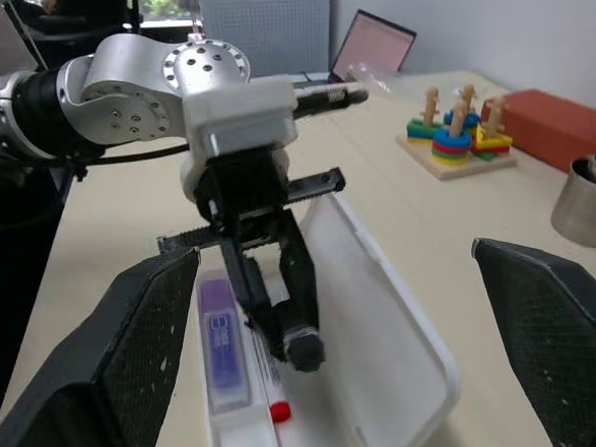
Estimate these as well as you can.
- For this image, determine the depth of the point at (507, 151). I need it in m. No need to be exact. Return JSON.
- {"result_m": 0.55}
- How far away from the viewer does the point at (361, 96) sit? I need it in m. No need to be exact. Return JSON.
- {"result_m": 0.24}
- Using depth, how far is the point at (176, 111) from the point at (123, 128)? I need it in m. No need to be exact. Return JSON.
- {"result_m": 0.04}
- If I'm looking through this camera, how far away is the point at (399, 26)? I need it in m. No need to be exact. Return JSON.
- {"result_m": 1.02}
- how far away is the point at (176, 111) from the camera in this shot
I need it in m. No need to be exact. Return JSON.
- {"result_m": 0.25}
